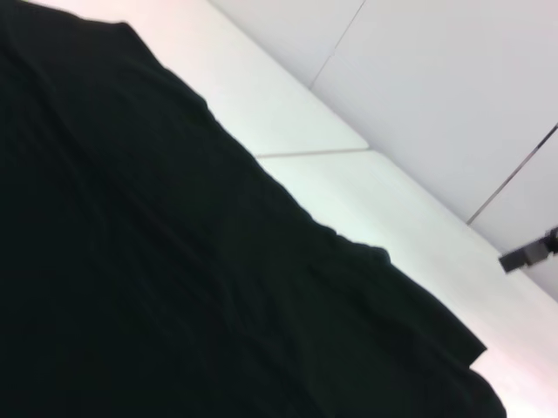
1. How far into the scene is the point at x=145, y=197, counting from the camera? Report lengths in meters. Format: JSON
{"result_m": 0.45}
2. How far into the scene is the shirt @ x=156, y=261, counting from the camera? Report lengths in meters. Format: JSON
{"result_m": 0.40}
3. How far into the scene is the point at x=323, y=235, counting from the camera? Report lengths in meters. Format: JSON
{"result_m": 0.56}
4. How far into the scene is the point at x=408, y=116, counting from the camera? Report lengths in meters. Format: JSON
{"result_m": 0.93}
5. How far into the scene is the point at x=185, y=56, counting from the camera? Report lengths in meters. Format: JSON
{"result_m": 0.78}
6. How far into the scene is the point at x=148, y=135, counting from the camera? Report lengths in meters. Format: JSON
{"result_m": 0.53}
